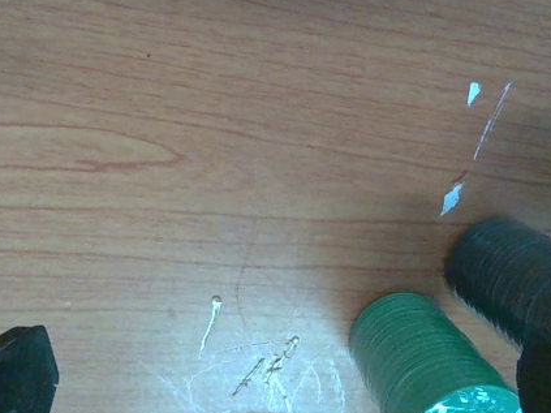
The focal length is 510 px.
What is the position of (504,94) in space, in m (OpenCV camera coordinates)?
(0.083, -0.040, 0.179)

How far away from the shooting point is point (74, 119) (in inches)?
6.09

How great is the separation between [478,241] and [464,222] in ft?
0.037

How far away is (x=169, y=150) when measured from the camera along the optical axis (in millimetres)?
162

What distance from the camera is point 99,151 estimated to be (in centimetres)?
15.8

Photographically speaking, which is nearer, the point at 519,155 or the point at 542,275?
the point at 542,275

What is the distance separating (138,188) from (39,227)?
0.033 m

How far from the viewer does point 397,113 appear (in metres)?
0.174

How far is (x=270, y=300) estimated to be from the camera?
0.182m

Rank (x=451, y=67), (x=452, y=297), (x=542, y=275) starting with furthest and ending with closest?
(x=452, y=297) → (x=451, y=67) → (x=542, y=275)

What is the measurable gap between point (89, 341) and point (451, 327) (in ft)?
0.395

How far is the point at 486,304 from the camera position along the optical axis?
16.8 centimetres

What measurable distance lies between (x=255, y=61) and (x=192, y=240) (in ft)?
0.204

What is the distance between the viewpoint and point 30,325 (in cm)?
16.8

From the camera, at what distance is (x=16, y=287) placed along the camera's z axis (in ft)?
0.538

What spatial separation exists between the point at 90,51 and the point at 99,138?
26 mm

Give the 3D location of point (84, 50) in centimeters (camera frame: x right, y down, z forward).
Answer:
(-5.7, -4.7, 15.0)

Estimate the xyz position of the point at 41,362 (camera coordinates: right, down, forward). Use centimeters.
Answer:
(-4.2, 2.8, 9.3)

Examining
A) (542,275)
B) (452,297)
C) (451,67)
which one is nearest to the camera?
(542,275)

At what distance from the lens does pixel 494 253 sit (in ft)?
0.561

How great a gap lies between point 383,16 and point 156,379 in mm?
146

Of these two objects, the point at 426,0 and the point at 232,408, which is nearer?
the point at 426,0
